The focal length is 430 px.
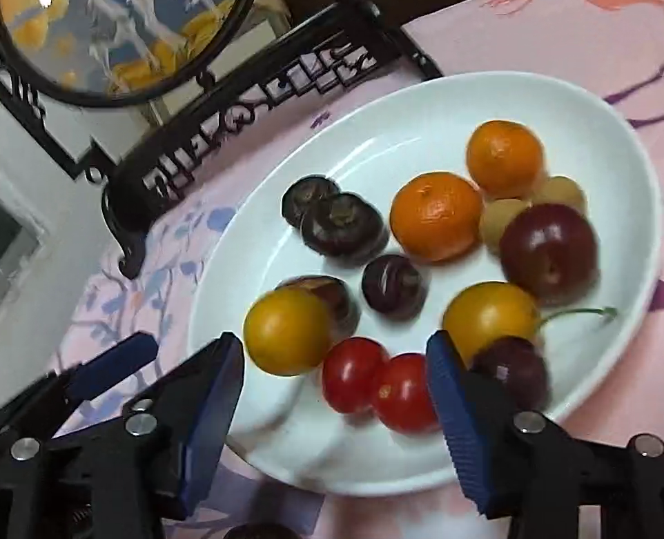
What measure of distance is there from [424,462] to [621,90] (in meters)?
0.240

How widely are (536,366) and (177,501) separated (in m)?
0.098

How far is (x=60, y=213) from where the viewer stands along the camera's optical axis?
1.160 metres

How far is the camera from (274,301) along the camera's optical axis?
166mm

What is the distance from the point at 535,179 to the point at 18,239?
1442mm

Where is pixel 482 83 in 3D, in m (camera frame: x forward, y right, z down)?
(0.238, 0.095, -0.116)

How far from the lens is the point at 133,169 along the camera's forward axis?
43.9 centimetres

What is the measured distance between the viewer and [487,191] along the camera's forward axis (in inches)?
7.70

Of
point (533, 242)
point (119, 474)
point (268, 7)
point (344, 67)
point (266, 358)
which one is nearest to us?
point (119, 474)

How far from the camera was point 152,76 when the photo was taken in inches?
14.56

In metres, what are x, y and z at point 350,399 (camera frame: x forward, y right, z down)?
(0.162, 0.007, 0.051)

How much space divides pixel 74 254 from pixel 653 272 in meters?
1.421

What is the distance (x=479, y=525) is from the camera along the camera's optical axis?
12.7cm

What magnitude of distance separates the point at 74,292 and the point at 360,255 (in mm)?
1250

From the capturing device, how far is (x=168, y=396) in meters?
0.088

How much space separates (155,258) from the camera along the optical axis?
1.420 feet

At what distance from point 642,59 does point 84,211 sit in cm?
144.9

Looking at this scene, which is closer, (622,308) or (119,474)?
(119,474)

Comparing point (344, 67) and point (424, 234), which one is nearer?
point (424, 234)

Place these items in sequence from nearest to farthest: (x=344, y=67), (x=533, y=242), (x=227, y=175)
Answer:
(x=533, y=242), (x=344, y=67), (x=227, y=175)

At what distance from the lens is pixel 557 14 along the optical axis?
0.982 feet

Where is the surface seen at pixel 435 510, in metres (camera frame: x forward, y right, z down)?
(0.140, 0.038, 0.092)

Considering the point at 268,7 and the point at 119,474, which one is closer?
the point at 119,474
